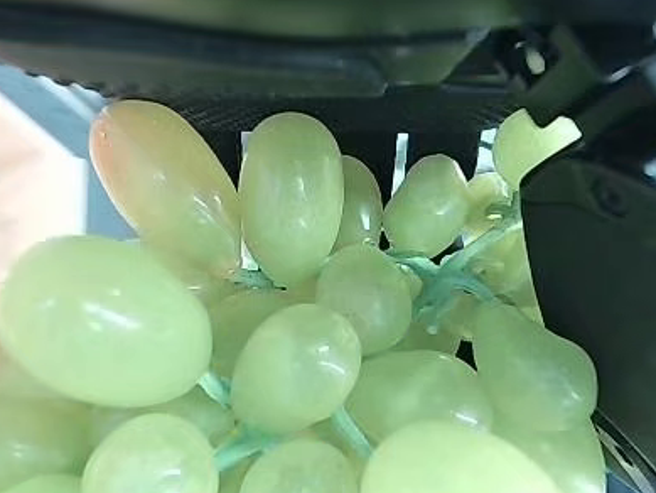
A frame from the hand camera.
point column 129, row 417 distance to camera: 71 millimetres
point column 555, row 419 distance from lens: 76 millimetres
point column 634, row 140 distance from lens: 59 millimetres
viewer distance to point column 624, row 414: 76 millimetres
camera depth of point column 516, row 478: 63 millimetres
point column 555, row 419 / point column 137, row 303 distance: 63 millimetres
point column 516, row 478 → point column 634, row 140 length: 42 millimetres
